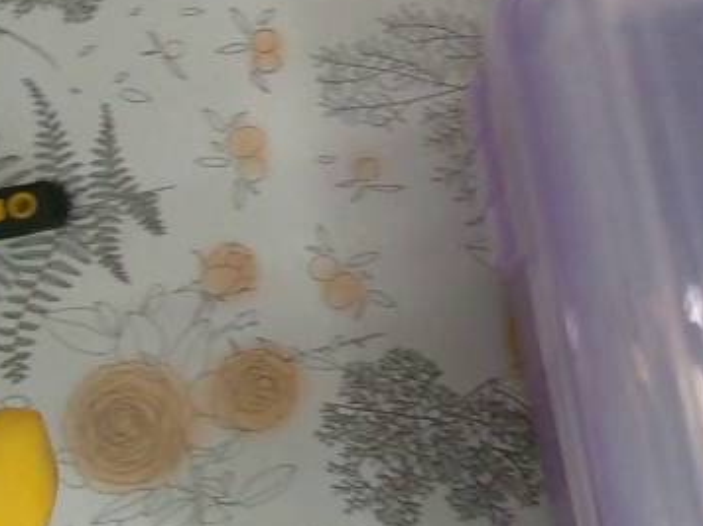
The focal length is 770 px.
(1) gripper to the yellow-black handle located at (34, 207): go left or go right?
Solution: Left.
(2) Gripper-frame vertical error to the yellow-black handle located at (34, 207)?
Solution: Down by 4.6 centimeters.
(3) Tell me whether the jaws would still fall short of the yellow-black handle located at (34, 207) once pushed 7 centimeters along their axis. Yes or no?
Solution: Yes.
